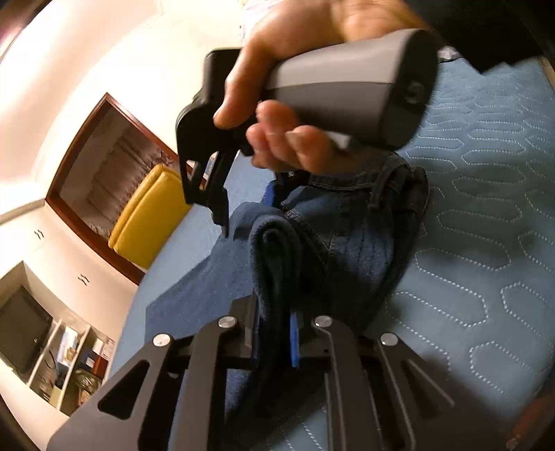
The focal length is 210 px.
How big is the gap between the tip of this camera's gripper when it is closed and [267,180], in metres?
0.322

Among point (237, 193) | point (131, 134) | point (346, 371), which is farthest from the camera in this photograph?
point (131, 134)

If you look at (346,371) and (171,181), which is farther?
(171,181)

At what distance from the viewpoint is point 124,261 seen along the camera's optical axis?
7.240ft

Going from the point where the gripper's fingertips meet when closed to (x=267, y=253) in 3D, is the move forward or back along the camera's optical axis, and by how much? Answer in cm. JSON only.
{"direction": "back", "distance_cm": 3.6}

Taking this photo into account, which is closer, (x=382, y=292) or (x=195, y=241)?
(x=382, y=292)

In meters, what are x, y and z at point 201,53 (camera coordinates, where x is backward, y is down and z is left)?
(-1.557, -1.801, 0.779)

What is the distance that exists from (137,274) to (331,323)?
2859mm

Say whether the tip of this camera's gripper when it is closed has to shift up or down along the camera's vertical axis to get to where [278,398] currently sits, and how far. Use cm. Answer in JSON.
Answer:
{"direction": "down", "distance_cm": 6.9}

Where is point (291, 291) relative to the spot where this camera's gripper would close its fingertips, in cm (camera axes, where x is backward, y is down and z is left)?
(3.2, -0.5, -0.7)

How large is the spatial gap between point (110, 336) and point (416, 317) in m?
2.200

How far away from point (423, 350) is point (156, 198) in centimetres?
160.5

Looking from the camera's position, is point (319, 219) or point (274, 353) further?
point (319, 219)

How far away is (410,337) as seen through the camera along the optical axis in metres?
0.079

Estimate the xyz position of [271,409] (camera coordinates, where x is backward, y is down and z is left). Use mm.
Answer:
(-99, 112, 4)

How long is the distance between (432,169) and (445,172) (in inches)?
0.53

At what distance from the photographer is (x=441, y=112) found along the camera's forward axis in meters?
0.155

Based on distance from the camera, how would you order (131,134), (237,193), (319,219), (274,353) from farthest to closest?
(131,134) > (237,193) > (319,219) > (274,353)

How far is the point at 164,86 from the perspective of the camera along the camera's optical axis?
5.306ft

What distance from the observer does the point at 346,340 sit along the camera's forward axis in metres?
0.068

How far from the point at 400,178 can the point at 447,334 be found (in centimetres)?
10.4

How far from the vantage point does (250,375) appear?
9.5cm

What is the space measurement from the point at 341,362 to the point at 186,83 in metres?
2.401

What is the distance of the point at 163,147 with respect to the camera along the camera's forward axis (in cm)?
187.5

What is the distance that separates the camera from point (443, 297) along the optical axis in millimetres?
78

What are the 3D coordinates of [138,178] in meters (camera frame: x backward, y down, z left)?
(-3.051, -0.857, 2.360)

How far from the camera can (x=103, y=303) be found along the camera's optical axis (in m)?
1.533
